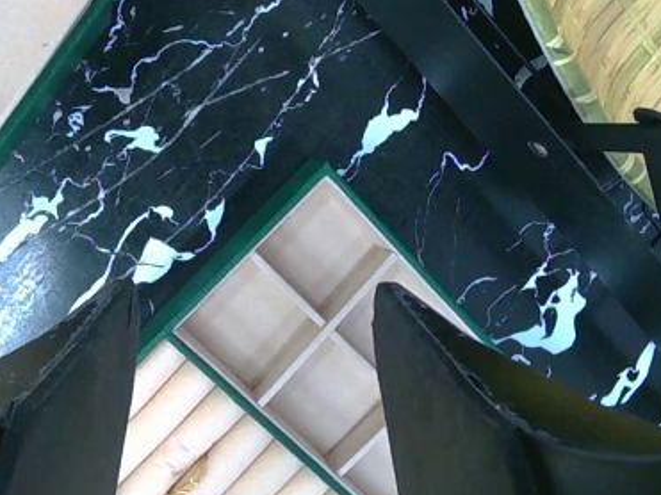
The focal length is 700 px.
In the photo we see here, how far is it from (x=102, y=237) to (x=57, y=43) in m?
0.093

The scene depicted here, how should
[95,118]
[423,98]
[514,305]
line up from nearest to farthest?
1. [95,118]
2. [423,98]
3. [514,305]

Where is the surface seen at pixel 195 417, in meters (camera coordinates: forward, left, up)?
(0.269, 0.052, -0.065)

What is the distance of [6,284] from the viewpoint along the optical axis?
25.5cm

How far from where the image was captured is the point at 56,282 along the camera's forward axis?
26.1 cm

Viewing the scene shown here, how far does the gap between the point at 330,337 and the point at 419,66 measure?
0.114 metres

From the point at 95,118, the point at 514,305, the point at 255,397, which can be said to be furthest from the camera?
the point at 514,305

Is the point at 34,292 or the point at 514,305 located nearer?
the point at 34,292

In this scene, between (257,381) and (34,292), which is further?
(257,381)

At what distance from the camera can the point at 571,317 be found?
0.340 meters

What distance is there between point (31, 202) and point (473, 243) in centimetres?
18.7

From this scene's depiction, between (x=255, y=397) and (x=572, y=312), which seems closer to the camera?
(x=255, y=397)

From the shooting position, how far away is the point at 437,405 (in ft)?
0.326

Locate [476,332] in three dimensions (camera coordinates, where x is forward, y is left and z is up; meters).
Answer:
(0.297, -0.059, -0.034)

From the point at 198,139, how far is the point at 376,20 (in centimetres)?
8.2

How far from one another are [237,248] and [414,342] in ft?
0.522

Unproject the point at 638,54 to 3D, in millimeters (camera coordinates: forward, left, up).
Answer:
(289, -124, 78)

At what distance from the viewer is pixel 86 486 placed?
103 mm

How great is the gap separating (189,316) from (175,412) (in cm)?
3.7

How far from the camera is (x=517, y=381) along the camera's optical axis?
9.4 centimetres

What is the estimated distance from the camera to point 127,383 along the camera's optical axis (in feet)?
0.440

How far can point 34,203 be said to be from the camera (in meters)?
0.254

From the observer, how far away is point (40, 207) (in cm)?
25.5
